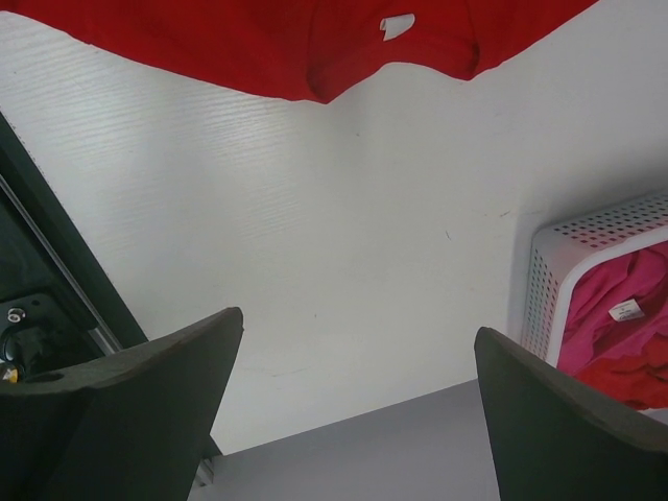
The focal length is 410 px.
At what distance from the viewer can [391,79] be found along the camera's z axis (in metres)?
0.34

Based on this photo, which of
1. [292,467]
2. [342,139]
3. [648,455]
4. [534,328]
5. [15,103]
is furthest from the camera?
[292,467]

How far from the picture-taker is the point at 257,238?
0.40 metres

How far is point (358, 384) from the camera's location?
22.76 inches

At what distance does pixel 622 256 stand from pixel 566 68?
0.604 ft

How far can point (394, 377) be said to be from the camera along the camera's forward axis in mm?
590

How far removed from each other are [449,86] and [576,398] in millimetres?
339

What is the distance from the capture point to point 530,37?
0.34m

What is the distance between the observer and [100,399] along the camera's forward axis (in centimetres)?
6.9

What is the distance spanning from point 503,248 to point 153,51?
0.42m

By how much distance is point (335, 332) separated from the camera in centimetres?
50.8

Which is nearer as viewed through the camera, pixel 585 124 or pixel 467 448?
pixel 585 124

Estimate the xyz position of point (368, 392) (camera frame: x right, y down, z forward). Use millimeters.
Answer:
(48, 200, 594)

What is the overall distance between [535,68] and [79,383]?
16.94 inches

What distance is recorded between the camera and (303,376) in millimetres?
534

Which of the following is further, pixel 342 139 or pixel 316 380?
pixel 316 380

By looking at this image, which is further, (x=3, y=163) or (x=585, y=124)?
(x=585, y=124)

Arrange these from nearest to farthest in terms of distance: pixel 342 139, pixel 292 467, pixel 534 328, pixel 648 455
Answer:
pixel 648 455, pixel 342 139, pixel 534 328, pixel 292 467

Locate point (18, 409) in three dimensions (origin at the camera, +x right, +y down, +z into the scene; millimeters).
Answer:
(-42, 20, 53)

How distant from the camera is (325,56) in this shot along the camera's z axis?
12.25 inches

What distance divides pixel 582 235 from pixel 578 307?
0.07 metres

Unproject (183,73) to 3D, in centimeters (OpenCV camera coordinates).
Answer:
(-11.1, -13.3, 29.3)

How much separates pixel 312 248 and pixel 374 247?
7.1cm
